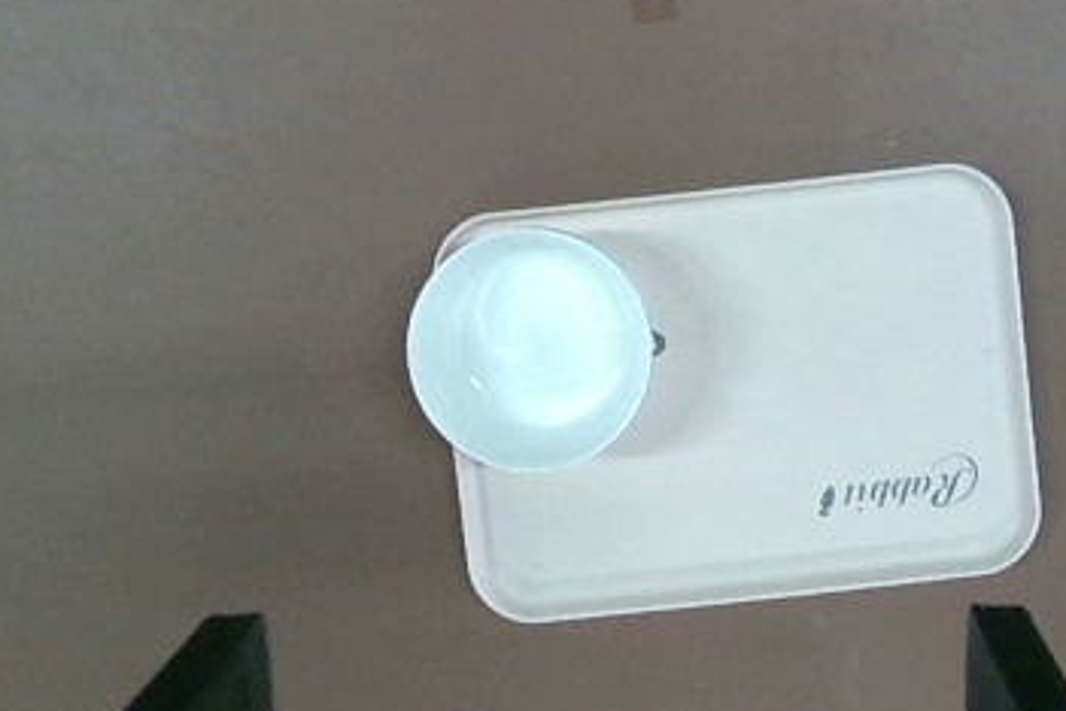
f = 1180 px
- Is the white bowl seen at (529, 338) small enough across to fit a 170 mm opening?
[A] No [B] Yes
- [B]
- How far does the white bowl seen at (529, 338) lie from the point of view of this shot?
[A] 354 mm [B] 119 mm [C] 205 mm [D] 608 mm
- [D]
